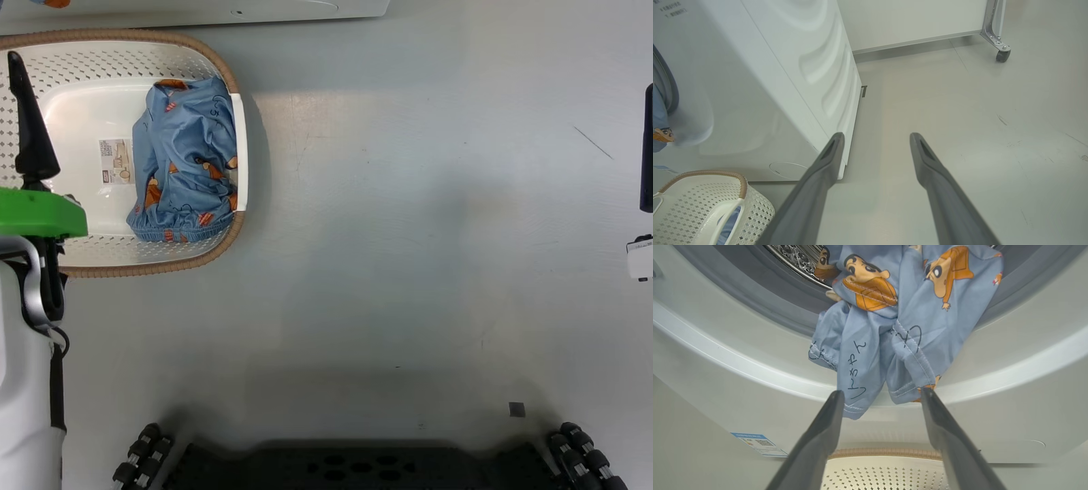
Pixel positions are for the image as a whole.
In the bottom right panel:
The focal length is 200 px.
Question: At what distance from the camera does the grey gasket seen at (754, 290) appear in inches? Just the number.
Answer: 7.5

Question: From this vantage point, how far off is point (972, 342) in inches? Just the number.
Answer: 8.1

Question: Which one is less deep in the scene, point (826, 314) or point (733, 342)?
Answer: point (826, 314)

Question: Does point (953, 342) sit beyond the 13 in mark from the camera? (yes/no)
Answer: no

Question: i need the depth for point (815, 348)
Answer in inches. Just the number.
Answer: 7.6

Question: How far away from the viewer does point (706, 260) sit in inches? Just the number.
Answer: 6.7

